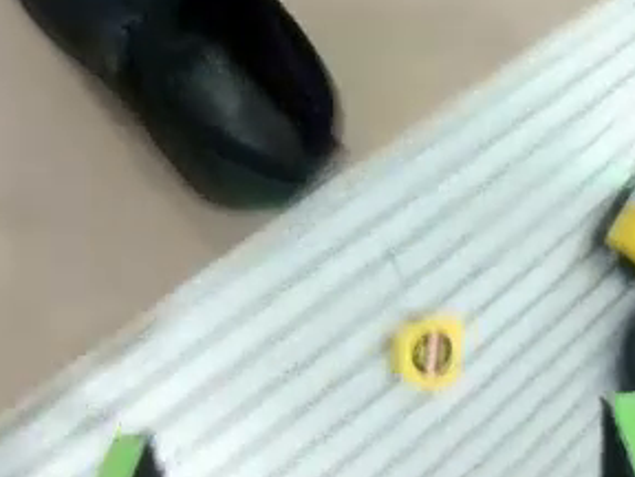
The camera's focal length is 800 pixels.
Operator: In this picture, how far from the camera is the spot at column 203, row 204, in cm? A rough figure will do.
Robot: ~44 cm.
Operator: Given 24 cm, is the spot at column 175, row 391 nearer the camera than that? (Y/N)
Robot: N.
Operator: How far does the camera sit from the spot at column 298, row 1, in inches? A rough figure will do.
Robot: ~18 in.
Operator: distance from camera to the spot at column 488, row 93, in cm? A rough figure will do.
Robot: ~68 cm.
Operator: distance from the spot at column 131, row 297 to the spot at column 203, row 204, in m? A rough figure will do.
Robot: ~0.06 m.
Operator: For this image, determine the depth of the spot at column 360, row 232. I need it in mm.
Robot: ~635 mm.
